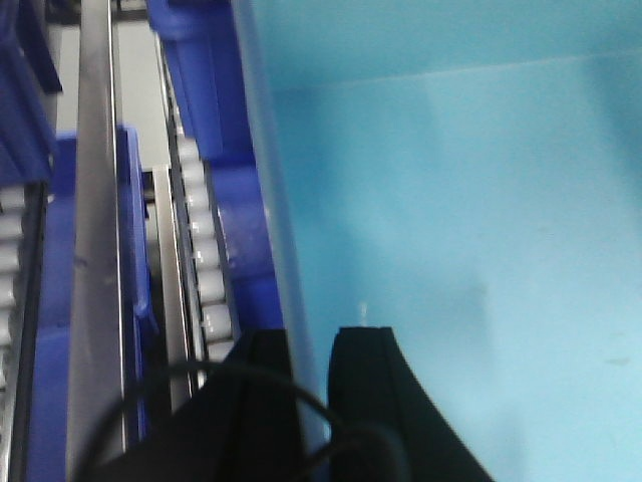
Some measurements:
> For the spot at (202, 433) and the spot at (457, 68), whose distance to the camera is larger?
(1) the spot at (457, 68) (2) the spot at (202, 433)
1
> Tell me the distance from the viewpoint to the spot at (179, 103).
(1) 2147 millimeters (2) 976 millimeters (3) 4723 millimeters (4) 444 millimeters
4
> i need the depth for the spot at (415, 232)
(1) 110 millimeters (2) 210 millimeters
2
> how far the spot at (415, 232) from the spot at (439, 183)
24 millimeters
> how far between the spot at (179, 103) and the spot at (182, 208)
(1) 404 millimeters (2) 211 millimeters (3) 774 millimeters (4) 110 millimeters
4
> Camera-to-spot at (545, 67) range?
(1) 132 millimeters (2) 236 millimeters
2
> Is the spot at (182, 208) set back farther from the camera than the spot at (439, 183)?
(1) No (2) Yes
2
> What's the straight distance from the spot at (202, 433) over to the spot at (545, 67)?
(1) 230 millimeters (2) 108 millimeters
1
